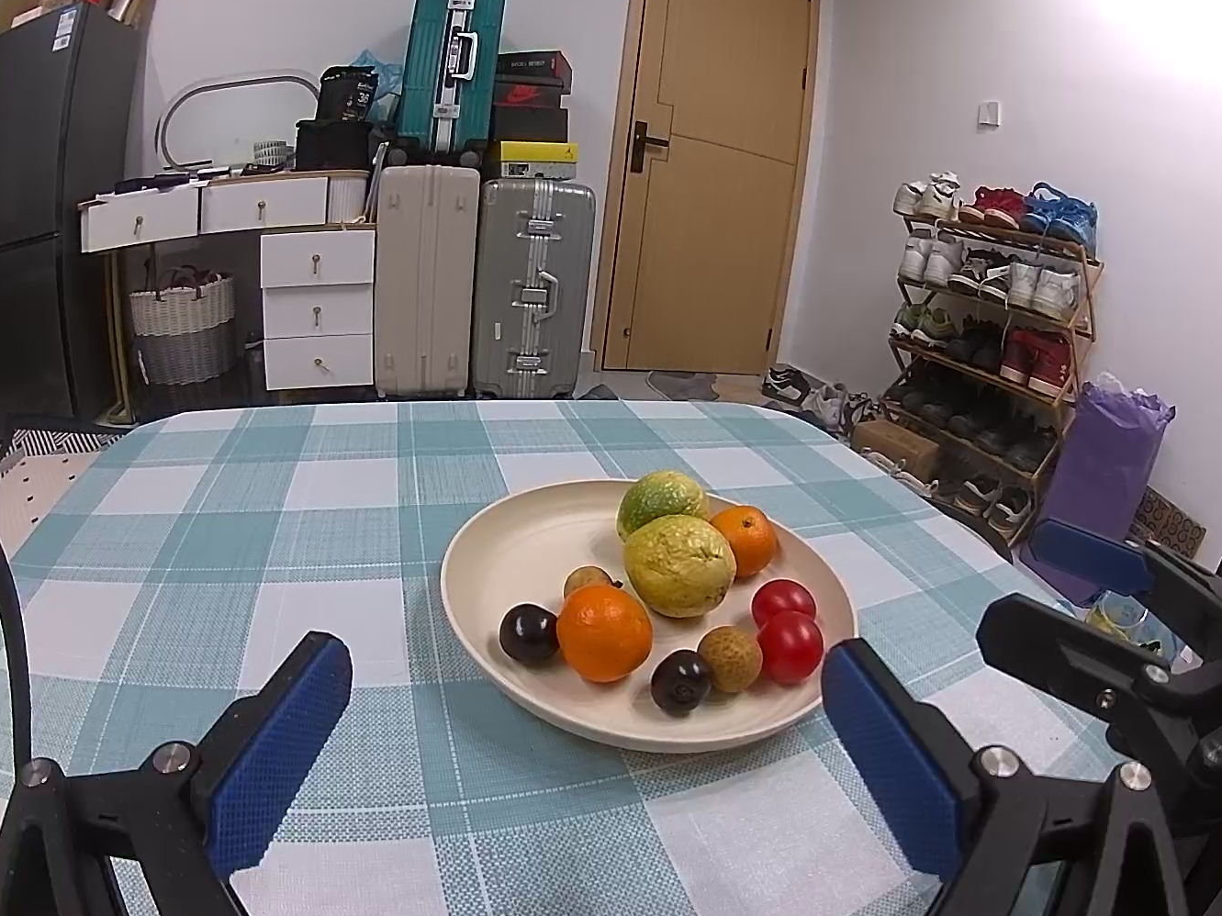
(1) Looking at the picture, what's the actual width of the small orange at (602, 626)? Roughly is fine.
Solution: roughly 4 cm
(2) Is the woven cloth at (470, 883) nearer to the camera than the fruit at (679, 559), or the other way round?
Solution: the woven cloth
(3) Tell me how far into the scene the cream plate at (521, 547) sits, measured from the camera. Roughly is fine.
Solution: roughly 30 cm
